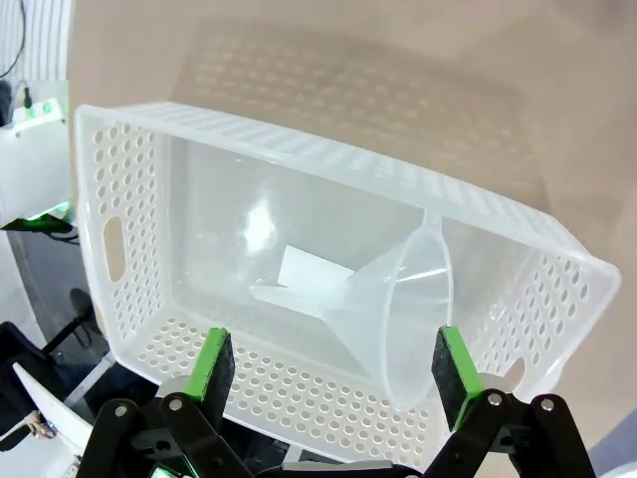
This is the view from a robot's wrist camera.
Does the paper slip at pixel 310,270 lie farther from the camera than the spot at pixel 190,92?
Yes
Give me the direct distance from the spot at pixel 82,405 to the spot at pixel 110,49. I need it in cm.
152.5 centimetres
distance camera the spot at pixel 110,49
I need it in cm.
21.3 centimetres
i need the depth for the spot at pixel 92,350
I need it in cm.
207.7 centimetres
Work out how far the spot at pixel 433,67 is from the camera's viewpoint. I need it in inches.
6.7 inches
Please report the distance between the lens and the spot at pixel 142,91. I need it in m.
0.223 metres
